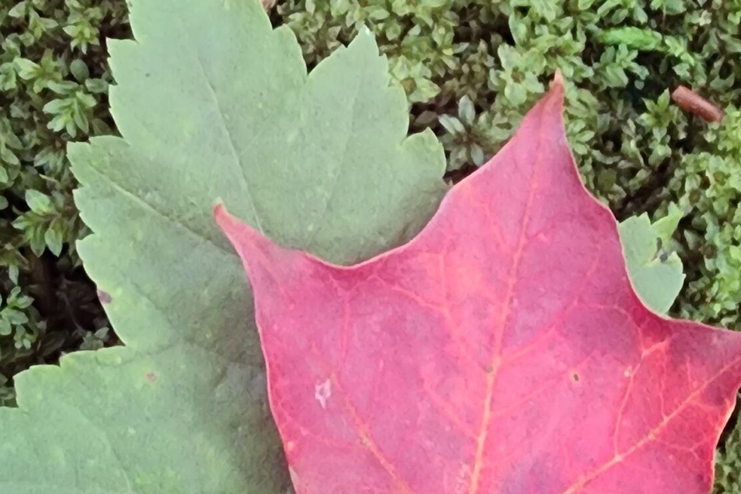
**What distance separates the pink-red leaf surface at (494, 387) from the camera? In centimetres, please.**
18.3

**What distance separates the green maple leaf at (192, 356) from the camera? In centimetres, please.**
19.0

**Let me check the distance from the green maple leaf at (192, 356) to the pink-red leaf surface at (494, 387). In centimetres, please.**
3.7

